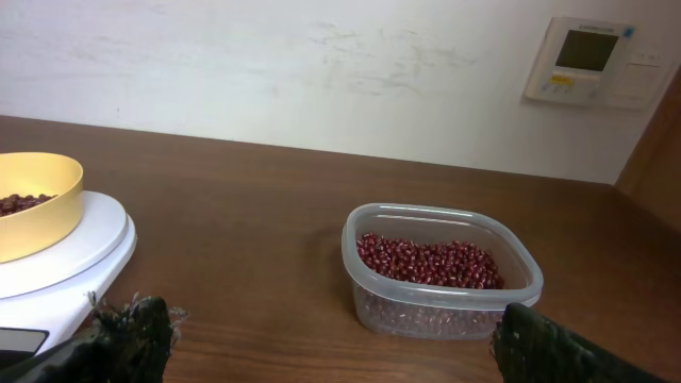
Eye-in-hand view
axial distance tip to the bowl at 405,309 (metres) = 0.130
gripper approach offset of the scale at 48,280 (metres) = 0.136
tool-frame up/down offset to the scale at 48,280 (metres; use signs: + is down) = +0.100
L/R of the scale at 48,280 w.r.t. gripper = left
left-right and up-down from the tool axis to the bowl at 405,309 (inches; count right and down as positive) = (+2.0, +4.7)
